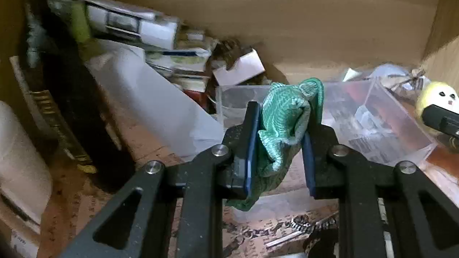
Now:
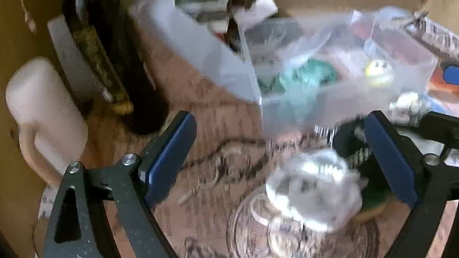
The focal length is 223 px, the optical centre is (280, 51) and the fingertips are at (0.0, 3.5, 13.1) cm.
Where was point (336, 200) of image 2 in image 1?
out of view
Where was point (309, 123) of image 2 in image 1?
[286, 212]
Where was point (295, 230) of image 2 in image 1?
out of view
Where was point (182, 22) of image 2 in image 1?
[151, 81]
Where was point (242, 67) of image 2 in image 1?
[217, 133]
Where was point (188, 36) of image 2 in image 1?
[157, 97]
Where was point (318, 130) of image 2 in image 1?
[295, 217]
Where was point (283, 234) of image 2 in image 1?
out of view
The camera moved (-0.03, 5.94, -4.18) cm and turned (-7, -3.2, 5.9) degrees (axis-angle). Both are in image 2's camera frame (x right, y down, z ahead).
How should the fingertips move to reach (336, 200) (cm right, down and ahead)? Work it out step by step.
Same point in image 1: out of view, so can't triangulate
Depth by eye ≈ 13.1 cm
Right of the camera ≈ 4.1 cm
Down from the camera ≈ 10.8 cm
From the fingertips = (right, down, depth) − fingertips = (4.1, 10.8, 13.1) − (0.0, 3.5, 13.1) = (4.1, 7.3, 0.0) cm
Would closing now pinch that exact spot? no
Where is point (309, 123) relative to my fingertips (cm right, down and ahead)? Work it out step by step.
Same point in image 1: (286, 212)
Lens distortion: too large to triangulate
Depth by eye ≈ 25.0 cm
Right of the camera ≈ 3.4 cm
Down from the camera ≈ 8.5 cm
From the fingertips = (right, down, depth) − fingertips = (3.4, 8.5, 25.0) − (0.0, 3.5, 13.1) = (3.4, 5.0, 11.9) cm
Would closing now pinch that exact spot? no
